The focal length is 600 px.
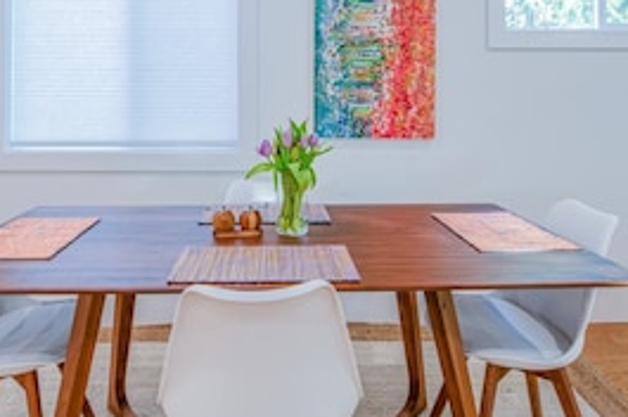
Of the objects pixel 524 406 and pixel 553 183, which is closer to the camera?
pixel 524 406

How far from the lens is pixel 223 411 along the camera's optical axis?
1.38 m

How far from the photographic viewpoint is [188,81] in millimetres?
3082

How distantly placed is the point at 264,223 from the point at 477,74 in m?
1.61

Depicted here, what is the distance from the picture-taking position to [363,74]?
10.0 feet

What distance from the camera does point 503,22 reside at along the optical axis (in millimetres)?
3074

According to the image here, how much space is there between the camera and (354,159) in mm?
3166

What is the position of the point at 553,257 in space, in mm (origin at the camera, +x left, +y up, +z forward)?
(-665, -112, 1797)

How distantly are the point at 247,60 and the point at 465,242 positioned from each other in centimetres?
161

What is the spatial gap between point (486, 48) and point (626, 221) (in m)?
1.17

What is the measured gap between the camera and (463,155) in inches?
126

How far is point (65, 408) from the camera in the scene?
1.62m

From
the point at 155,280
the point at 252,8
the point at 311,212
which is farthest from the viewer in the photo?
the point at 252,8

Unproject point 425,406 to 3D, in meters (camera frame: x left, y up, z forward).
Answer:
(-0.38, -0.67, 2.37)

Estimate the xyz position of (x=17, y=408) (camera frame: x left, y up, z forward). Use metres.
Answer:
(1.15, -0.74, 2.42)

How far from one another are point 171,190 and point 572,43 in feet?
7.33

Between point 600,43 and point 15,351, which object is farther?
point 600,43

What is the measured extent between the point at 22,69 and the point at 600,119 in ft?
10.1

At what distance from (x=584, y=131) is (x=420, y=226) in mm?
1589

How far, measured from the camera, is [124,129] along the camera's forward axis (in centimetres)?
312

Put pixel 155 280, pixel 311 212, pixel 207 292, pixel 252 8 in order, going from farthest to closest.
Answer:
pixel 252 8 → pixel 311 212 → pixel 155 280 → pixel 207 292

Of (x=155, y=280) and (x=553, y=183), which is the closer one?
(x=155, y=280)

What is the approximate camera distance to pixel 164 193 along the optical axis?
10.3 feet
